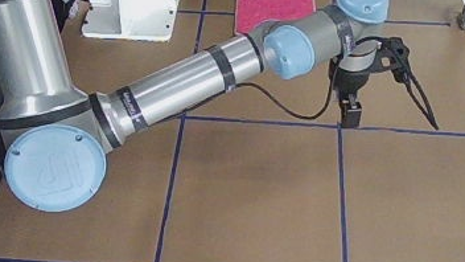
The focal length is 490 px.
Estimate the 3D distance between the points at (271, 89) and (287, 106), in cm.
7.3
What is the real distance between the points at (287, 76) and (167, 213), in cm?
51.8
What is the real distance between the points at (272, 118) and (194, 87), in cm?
48.4
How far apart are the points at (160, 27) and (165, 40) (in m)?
0.050
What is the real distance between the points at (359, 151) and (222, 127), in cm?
34.6
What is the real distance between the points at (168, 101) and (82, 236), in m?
0.458
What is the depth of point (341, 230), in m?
1.078
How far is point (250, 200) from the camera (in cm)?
111.9
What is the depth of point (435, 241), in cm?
106.3
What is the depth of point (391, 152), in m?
1.196
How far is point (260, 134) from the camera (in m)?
1.226
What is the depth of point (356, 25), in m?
0.723
